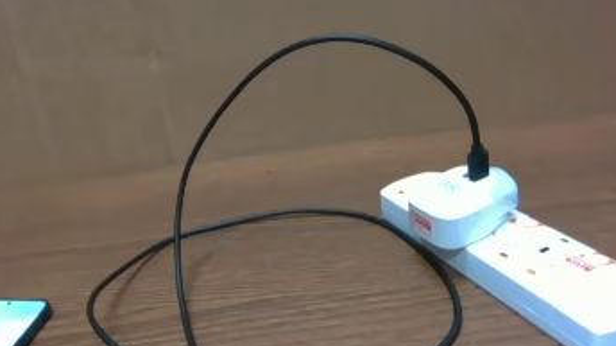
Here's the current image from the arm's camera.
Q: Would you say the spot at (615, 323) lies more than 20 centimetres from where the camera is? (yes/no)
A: Yes.
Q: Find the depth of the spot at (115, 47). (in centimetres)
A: About 59.2 centimetres.
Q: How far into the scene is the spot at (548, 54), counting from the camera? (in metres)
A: About 0.591 metres.
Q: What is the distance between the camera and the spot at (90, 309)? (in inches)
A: About 16.4 inches.
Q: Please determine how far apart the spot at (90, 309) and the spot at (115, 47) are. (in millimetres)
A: About 295 millimetres.
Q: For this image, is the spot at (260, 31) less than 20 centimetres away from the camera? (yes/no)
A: No.
